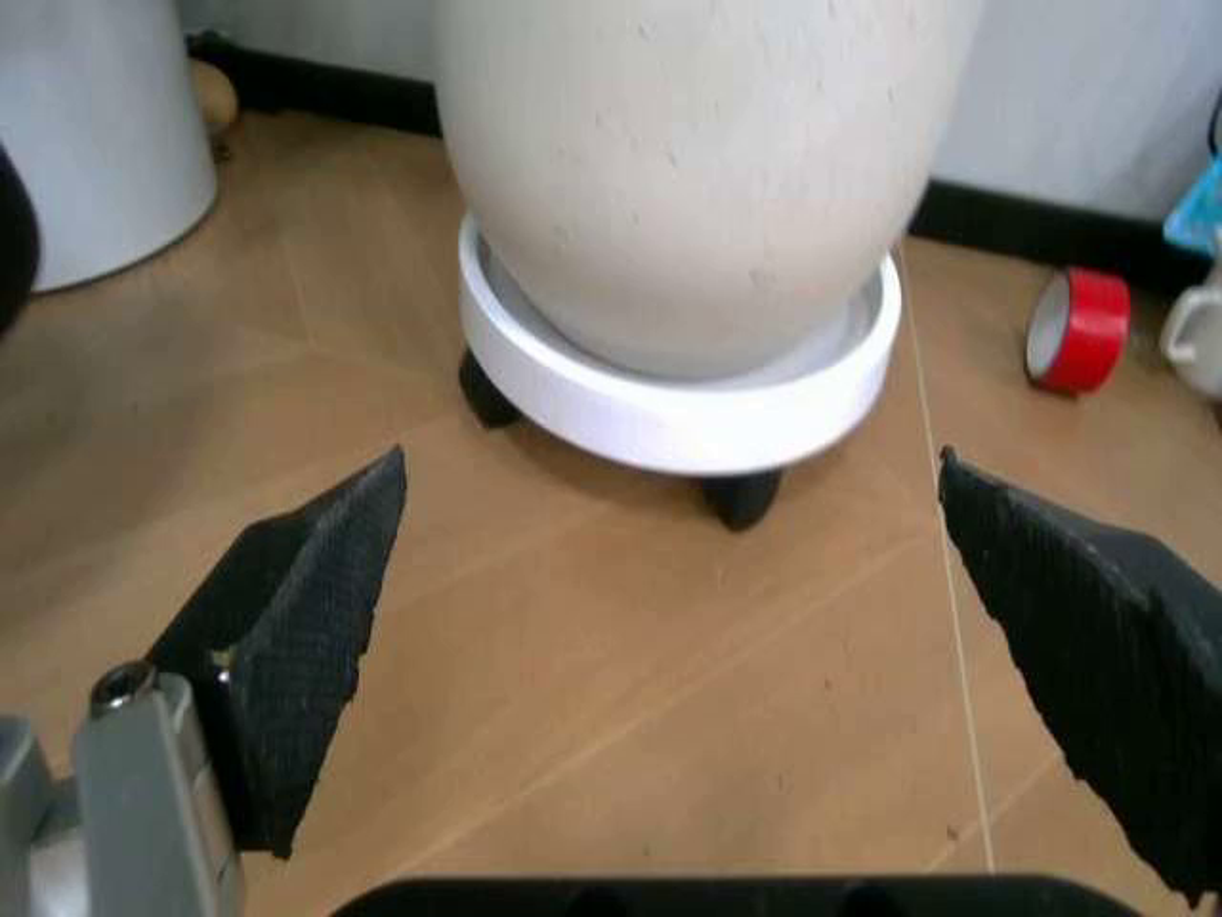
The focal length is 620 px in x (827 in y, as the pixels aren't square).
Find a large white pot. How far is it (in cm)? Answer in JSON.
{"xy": [690, 172], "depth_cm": 34.8}
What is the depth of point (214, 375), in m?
0.60
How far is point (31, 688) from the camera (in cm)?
39.8
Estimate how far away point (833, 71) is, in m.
0.33
